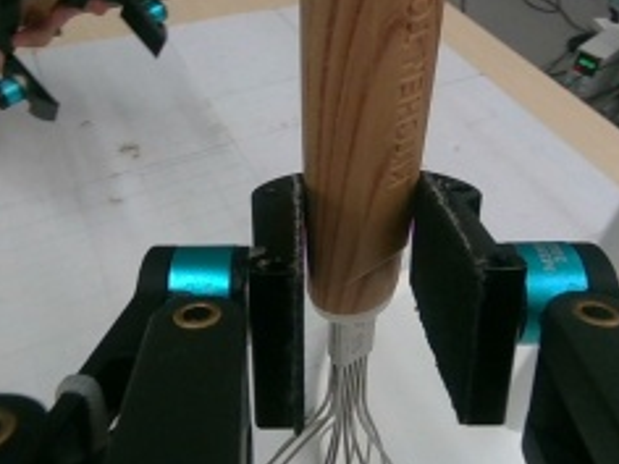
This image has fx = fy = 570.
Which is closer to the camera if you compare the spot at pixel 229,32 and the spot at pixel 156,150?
spot at pixel 156,150
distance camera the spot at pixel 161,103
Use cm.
48.7
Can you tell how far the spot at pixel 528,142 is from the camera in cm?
48.0
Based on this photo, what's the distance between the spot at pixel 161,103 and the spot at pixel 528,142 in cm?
31.5
